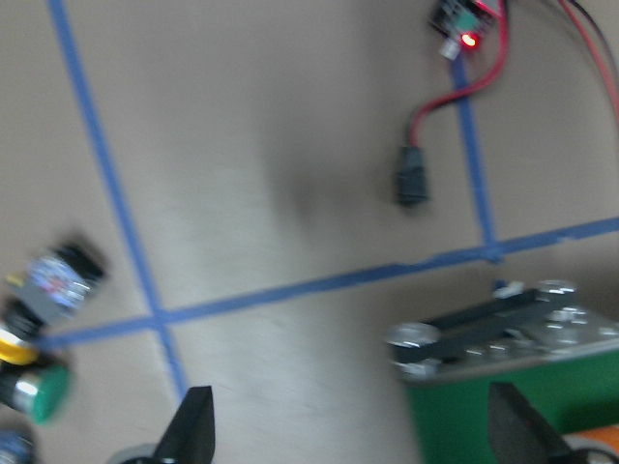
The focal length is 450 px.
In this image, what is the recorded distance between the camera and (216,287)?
307mm

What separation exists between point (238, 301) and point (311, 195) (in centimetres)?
8.8

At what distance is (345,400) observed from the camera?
320 millimetres

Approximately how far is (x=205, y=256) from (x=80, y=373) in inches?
4.86

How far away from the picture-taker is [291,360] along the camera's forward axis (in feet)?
1.034

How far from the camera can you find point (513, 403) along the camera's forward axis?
0.420 ft

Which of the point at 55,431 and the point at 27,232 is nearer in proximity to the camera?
the point at 27,232

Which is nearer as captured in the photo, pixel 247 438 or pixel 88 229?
pixel 88 229

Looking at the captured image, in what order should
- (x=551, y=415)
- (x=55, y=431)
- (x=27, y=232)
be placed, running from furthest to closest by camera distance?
(x=55, y=431) > (x=27, y=232) > (x=551, y=415)

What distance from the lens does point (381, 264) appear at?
305mm

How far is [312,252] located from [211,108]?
0.115m

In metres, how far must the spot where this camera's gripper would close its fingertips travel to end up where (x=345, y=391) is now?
0.168

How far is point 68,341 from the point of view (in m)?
0.311

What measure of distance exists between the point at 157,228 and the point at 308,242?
0.332ft

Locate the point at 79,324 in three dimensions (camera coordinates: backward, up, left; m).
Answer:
(-0.310, -0.063, 0.160)

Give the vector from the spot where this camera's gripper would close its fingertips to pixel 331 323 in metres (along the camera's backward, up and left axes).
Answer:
(-0.151, -0.005, -0.001)

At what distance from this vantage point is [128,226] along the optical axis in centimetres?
29.9

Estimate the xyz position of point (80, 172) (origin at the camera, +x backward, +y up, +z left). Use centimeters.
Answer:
(-29.3, 4.0, 15.1)

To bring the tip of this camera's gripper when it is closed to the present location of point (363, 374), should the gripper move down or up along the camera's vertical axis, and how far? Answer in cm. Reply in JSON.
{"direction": "down", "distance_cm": 4.2}

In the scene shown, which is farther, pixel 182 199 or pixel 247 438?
pixel 247 438

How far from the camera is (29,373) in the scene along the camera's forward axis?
1.022 ft

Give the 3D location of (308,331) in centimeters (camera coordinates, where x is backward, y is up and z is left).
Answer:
(-31.2, -6.8, 0.3)

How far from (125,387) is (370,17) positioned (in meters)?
0.298

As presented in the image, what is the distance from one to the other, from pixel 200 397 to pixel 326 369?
0.625 ft

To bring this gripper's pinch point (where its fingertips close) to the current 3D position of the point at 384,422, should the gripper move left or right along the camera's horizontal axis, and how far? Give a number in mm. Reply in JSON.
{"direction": "right", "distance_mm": 39}

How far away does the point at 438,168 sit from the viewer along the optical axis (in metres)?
0.294

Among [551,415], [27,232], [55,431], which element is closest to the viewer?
[551,415]
